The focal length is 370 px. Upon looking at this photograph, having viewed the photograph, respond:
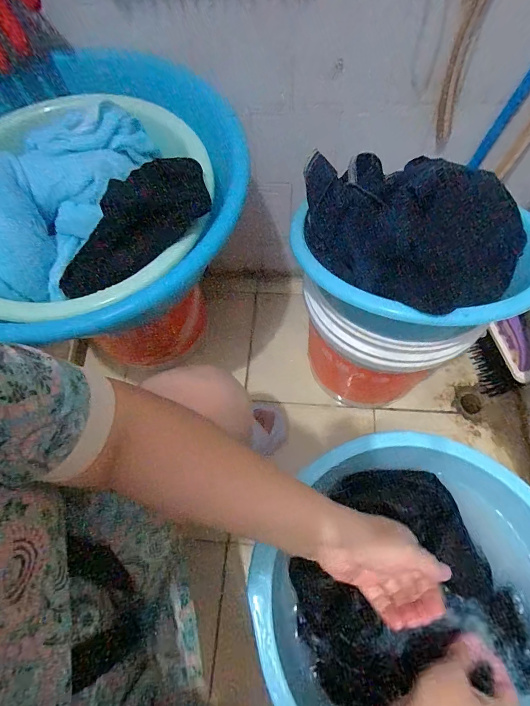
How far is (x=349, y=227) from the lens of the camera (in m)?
0.527

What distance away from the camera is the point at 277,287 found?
3.190 ft

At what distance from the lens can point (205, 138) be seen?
0.642 meters

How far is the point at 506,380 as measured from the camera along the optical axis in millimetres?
817

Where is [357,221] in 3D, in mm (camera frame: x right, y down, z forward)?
(130, -185, 524)

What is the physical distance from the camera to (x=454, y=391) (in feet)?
2.762

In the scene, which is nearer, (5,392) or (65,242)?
(5,392)

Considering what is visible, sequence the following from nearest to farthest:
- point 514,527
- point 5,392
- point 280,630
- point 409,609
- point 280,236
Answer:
1. point 5,392
2. point 409,609
3. point 280,630
4. point 514,527
5. point 280,236

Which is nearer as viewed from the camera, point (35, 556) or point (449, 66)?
point (35, 556)

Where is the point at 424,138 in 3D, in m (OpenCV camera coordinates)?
(0.272, -0.367, 0.636)

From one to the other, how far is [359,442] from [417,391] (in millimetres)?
459

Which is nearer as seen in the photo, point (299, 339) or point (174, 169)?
point (174, 169)

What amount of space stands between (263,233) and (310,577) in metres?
0.693

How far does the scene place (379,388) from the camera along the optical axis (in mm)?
868

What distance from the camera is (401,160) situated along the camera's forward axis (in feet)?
2.216

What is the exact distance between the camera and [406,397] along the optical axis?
0.850 m

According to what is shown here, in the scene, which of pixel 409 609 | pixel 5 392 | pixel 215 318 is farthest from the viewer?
pixel 215 318

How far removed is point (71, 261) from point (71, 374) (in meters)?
0.257

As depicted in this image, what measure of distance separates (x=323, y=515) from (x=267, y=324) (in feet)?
2.204

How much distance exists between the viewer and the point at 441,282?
0.540 m

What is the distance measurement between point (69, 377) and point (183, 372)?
14.5 centimetres

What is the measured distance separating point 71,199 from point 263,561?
0.482m

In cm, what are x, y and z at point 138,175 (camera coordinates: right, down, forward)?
(-15.1, -21.3, 44.7)
